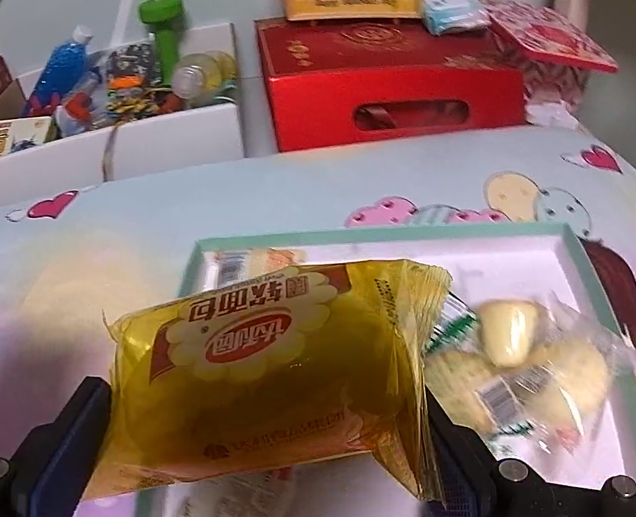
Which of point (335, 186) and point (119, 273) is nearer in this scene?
point (119, 273)

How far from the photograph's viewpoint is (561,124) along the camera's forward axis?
535 mm

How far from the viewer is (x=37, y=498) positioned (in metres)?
0.058

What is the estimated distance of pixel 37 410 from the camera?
0.236 m

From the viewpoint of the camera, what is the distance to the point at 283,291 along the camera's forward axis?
0.100 meters

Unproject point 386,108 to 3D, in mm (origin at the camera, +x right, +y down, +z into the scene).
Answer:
(84, -175, 479)

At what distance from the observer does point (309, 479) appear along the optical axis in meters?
0.215

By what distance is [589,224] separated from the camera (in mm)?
325

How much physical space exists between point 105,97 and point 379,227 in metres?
0.498

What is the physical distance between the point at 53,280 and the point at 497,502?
35.8cm

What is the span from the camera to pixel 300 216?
36.0cm

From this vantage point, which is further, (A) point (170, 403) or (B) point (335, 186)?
(B) point (335, 186)

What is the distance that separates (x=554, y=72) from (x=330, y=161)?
0.432 metres

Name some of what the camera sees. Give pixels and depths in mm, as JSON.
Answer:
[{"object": "teal-rimmed white tray", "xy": [582, 261], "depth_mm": 279}, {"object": "yellow soft-bread packet", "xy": [268, 367], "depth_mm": 89}]

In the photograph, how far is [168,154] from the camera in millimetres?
435

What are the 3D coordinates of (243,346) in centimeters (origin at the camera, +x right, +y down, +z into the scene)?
(-1.6, 1.9, 9.1)

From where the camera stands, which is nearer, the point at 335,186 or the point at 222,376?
the point at 222,376

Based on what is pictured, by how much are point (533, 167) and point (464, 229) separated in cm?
14.7
